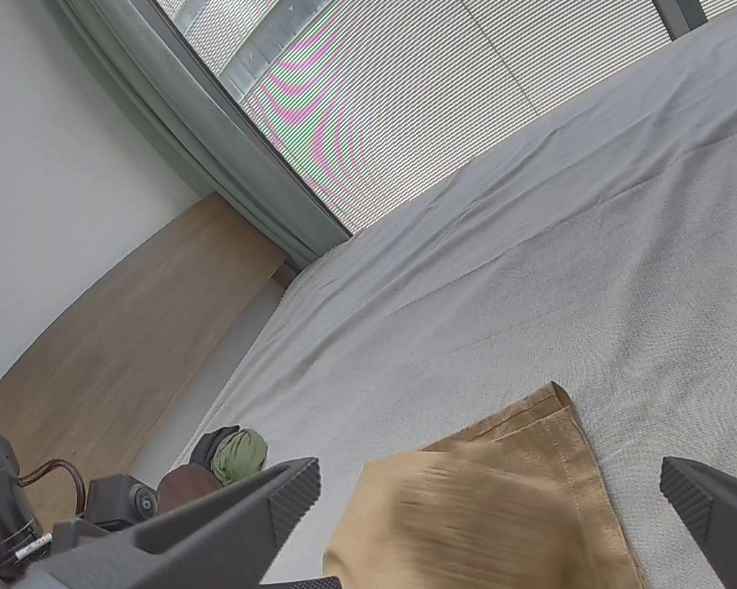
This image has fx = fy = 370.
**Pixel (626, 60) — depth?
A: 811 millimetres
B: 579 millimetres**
A

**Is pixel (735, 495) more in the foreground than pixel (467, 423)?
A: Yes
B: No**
A

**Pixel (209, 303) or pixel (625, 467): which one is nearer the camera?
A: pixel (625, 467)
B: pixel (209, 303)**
A

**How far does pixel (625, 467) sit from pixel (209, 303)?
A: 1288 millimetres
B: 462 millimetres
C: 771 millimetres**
A

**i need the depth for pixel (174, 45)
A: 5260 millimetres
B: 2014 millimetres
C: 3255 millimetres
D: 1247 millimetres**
D

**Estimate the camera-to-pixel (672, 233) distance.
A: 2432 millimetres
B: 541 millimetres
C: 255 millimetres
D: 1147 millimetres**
C

